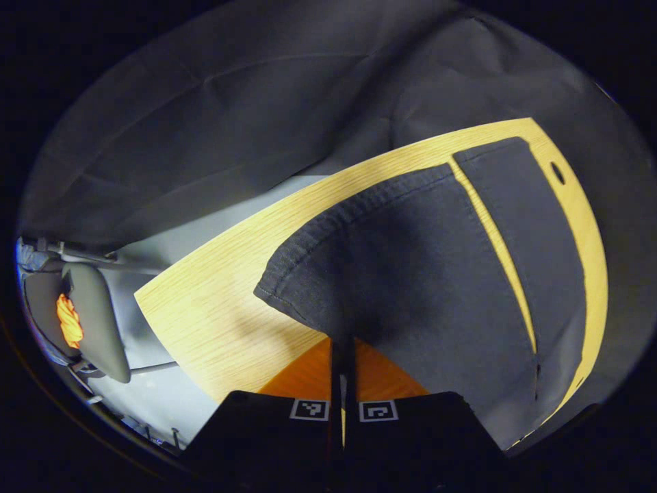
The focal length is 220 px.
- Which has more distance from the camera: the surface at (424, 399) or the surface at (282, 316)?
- The surface at (282, 316)
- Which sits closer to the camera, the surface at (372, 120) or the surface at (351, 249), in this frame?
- The surface at (351, 249)
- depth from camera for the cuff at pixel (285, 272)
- Around 6.1 inches
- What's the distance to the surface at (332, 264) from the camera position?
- Around 6.4 inches
